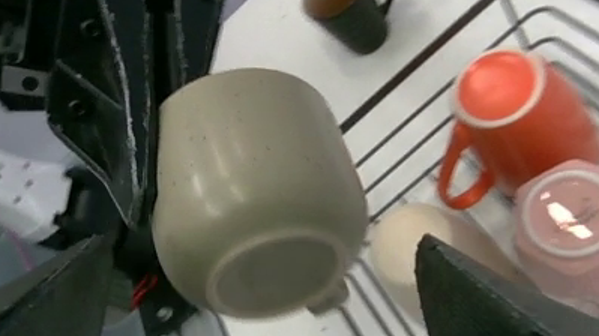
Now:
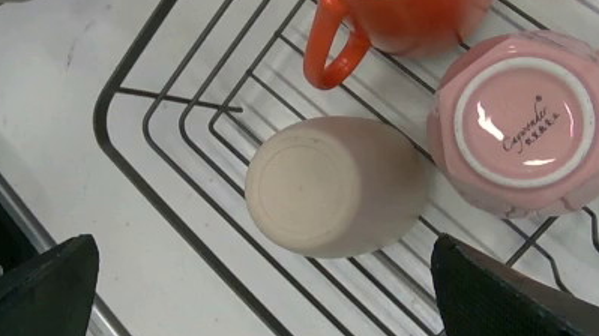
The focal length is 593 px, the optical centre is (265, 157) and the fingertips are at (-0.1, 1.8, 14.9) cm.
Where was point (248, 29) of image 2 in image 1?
[405, 163]
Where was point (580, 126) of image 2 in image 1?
out of view
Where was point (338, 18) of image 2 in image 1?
[464, 145]
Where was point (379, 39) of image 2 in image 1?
[502, 180]
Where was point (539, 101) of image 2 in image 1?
[587, 201]
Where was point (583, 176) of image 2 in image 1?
out of view
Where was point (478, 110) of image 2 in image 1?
[541, 201]
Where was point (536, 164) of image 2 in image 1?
[577, 241]
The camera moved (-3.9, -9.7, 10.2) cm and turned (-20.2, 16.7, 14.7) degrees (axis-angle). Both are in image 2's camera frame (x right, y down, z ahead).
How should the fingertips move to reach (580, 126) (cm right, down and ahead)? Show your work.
Same point in image 1: out of view, so can't triangulate
Depth by eye ≈ 20.4 cm
Right of the camera = (x − centre x) × depth / focal length = (580 − 265) × 20.4 / 593 = 10.8 cm
Down from the camera = (y − centre y) × depth / focal length = (126 − 157) × 20.4 / 593 = -1.1 cm
Offset = (right, down, depth) − fingertips = (10.8, -1.1, 20.4) − (-0.1, 1.8, 14.9) = (10.9, -2.9, 5.5) cm
Would closing now pinch that exact spot? no
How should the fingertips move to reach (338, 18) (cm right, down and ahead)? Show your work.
Same point in image 1: (464, 145)
Lens distortion: small
Corrected for the turn = (464, 145) rotated by (20.2, -16.7, -14.7) degrees = (255, -99)
Disparity in y = -99 − 18 = -117 px
Pixels from centre = -99 − 157 = -256 px
Depth = (focal length × move down − pixels from centre × move ahead) / disparity = (593 × (-9.7) − (-256) × 10.2) / (-117) = (-5752.1 − (-2611.2)) / (-117) = -3140.9 / (-117) = 26.8 cm
Right of the camera = (x − centre x) × depth / focal length = (338 − 265) × 26.8 / 593 = 3.3 cm
Down from the camera = (y − centre y) × depth / focal length = (18 − 157) × 26.8 / 593 = -6.3 cm
Offset = (right, down, depth) − fingertips = (3.3, -6.3, 26.8) − (-0.1, 1.8, 14.9) = (3.4, -8.1, 11.9) cm
Would closing now pinch that exact spot? no
